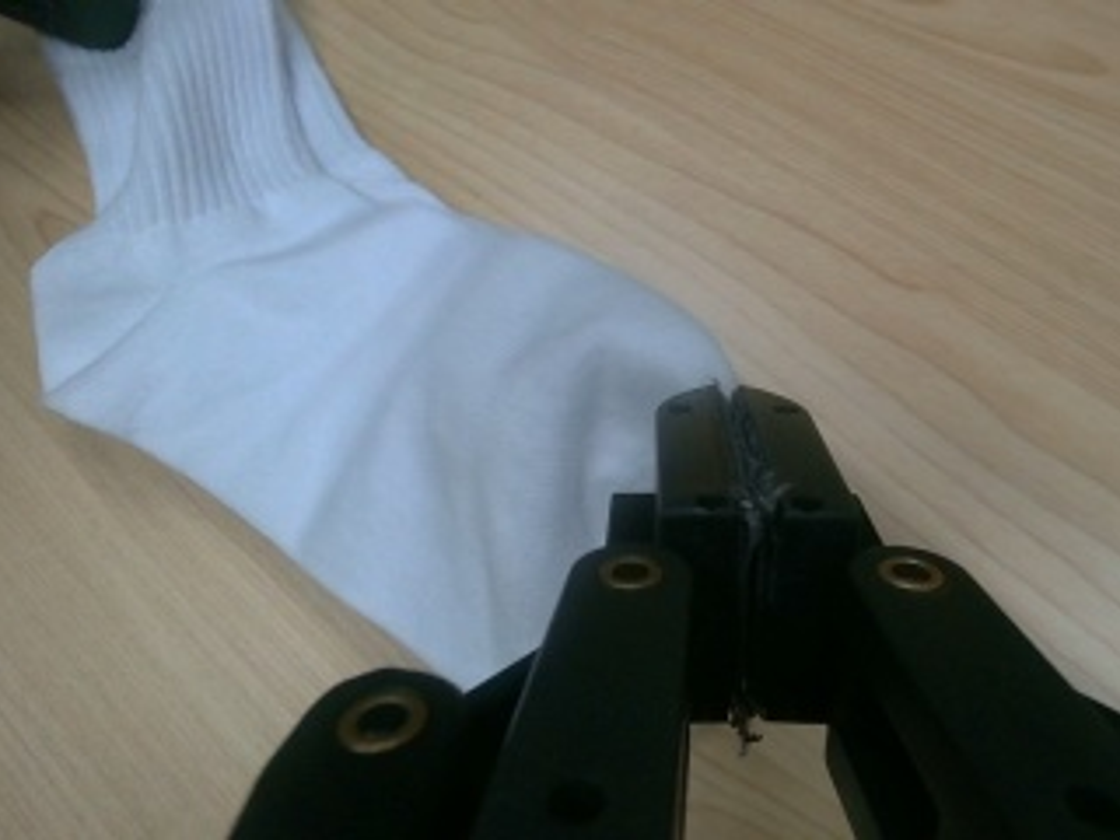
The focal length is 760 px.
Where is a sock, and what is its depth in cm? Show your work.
Position in the image: (397, 372)
Opposite edges: (193, 477), (413, 182)
Apparent size = √((413 - 193)² + (477 - 182)²) = 368 px
Actual size ≈ 9.3 cm
Depth = focal length × actual size / apparent size = 760 × 9.3 / 368 = 19.2 cm
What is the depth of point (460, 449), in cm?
17.1
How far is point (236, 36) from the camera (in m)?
0.220
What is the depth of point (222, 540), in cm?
17.4
